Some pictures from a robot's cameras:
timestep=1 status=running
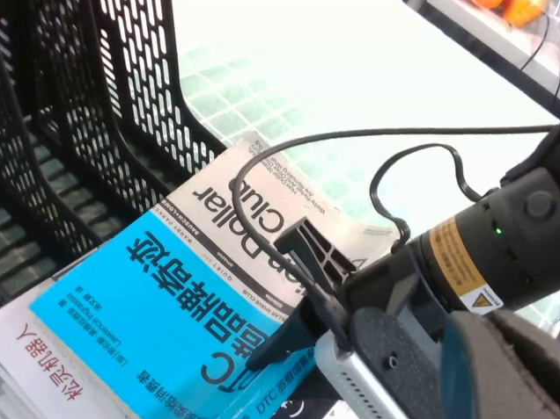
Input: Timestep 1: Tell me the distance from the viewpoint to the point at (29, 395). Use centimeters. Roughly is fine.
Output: 37
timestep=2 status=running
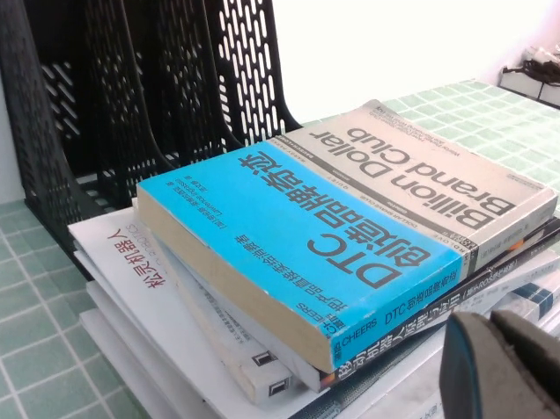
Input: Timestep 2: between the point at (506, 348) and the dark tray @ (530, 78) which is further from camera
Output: dark tray @ (530, 78)
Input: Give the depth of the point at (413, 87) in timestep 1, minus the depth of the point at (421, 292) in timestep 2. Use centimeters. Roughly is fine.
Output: 60
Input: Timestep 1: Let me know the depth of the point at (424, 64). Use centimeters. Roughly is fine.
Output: 94
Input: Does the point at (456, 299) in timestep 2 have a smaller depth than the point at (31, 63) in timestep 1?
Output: Yes.
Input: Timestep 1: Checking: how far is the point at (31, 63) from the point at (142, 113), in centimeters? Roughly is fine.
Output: 12
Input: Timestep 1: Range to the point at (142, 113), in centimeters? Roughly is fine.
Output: 58
